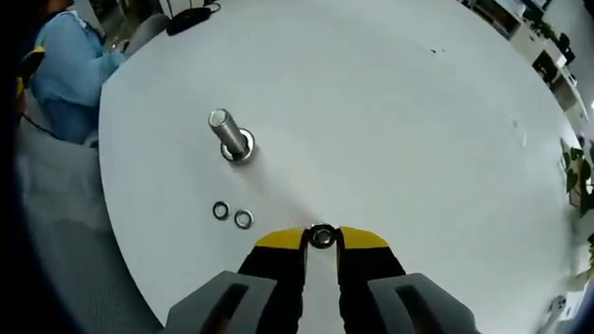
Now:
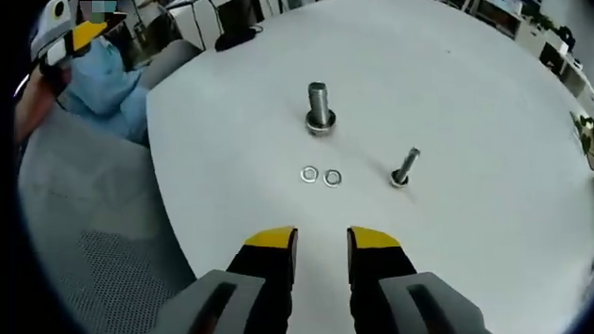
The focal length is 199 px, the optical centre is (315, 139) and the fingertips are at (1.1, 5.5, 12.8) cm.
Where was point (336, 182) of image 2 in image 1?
[246, 223]
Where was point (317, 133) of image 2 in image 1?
[233, 162]
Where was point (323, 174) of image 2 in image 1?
[234, 214]
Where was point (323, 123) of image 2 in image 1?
[240, 152]
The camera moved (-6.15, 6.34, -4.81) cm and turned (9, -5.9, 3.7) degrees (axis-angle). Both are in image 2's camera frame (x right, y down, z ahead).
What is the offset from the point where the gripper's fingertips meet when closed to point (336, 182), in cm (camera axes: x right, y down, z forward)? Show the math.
Match in image 1: (246, 223)
Lens distortion: too large to triangulate
Depth: about 20.3 cm
Right of the camera = (x - centre x) * depth / focal length = (336 - 315) * 20.3 / 199 = 2.1 cm
Down from the camera = (y - centre y) * depth / focal length = (182 - 139) * 20.3 / 199 = 4.4 cm
From the fingertips = (right, down, depth) - fingertips = (2.1, 4.4, 20.3) - (1.1, 5.5, 12.8) = (1.0, -1.1, 7.5) cm
Would closing now pinch that exact spot? no
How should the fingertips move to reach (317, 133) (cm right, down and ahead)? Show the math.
Match in image 1: (233, 162)
Lens distortion: small
With the camera's turn undone = (233, 162) rotated by (-9, 5.9, -3.7) degrees = (256, 198)
Shift in y = 198 - 133 = 65 px
Pixels from centre = 198 - 139 = 59 px
Depth = (focal length * move down - pixels from centre * move ahead) / shift = (199 * 6.34 - 59 * (-4.81)) / 65 = (1261.66 - (-283.79)) / 65 = 1545.45 / 65 = 23.8 cm
Right of the camera = (x - centre x) * depth / focal length = (317 - 315) * 23.8 / 199 = 0.2 cm
Down from the camera = (y - centre y) * depth / focal length = (133 - 139) * 23.8 / 199 = -0.7 cm
From the fingertips = (right, down, depth) - fingertips = (0.2, -0.7, 23.8) - (1.1, 5.5, 12.8) = (-0.9, -6.2, 11.0) cm
Would closing now pinch that exact spot? no
